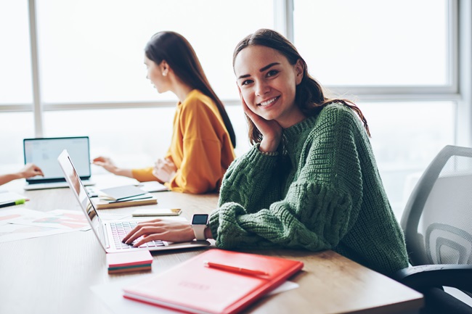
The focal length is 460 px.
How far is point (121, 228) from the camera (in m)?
1.11
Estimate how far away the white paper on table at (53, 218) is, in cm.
144.4
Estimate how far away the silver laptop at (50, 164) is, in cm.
221.9
